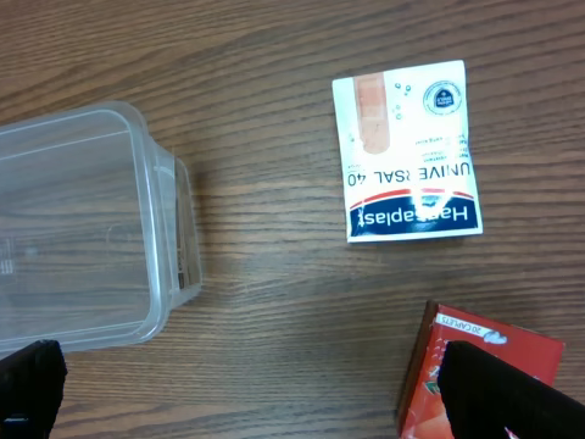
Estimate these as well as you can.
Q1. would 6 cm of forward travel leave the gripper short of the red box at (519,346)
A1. Yes

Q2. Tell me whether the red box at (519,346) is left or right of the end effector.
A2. Right

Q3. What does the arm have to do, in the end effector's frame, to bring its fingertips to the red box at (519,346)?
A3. Right by 15.7 cm / down by 9.0 cm / forward by 10.3 cm

